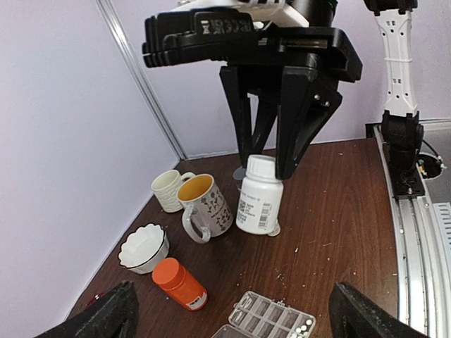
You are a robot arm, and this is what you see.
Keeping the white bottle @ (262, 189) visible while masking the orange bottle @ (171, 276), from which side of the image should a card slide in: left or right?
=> left
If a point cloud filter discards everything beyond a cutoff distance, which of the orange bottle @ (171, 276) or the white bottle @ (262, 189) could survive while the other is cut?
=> the white bottle
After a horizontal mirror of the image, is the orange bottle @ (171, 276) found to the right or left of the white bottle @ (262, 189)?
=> right
